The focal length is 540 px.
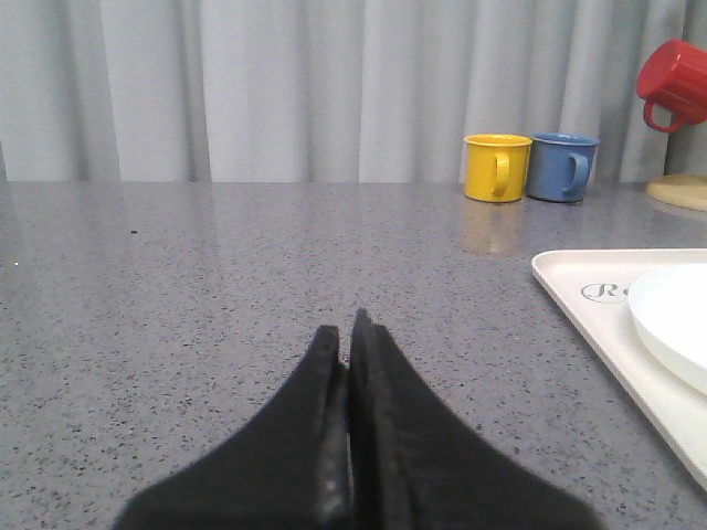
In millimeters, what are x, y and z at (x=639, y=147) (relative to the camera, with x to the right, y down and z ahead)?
(371, -121, 711)

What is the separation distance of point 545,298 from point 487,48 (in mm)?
401

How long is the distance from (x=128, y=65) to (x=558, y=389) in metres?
0.61

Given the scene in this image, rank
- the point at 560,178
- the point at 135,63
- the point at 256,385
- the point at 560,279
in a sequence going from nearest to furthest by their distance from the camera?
the point at 256,385 < the point at 560,279 < the point at 560,178 < the point at 135,63

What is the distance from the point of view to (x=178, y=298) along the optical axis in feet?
1.25

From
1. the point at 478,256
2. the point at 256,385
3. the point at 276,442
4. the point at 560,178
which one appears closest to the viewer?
the point at 276,442

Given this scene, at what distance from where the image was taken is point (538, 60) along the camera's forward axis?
0.69 m

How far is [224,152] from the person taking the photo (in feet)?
2.32

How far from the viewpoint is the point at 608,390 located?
27.6 cm

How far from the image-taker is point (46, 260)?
45.6 cm

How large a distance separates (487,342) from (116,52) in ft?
1.89

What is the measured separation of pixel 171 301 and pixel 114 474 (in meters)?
0.17

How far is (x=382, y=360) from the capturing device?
0.331 feet

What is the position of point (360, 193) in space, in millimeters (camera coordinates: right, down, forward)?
(8, -58, 666)

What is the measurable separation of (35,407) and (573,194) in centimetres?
54.8

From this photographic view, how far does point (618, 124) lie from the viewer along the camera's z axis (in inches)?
28.13

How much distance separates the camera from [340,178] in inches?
28.68

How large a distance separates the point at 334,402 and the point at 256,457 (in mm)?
25

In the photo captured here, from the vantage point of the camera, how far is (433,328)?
33.7cm

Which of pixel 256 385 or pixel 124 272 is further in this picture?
pixel 124 272

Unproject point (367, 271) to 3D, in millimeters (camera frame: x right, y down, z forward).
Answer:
(10, 24, 427)

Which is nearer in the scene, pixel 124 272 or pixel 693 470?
pixel 693 470

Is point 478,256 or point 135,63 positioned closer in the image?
point 478,256
